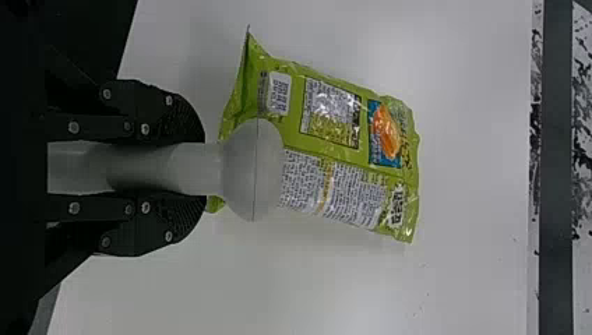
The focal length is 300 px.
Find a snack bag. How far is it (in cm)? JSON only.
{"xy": [346, 127], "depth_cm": 29.5}
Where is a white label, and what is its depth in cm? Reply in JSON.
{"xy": [279, 80], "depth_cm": 27.2}
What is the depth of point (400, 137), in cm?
33.6
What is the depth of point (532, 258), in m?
1.663
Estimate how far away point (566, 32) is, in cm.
202.5
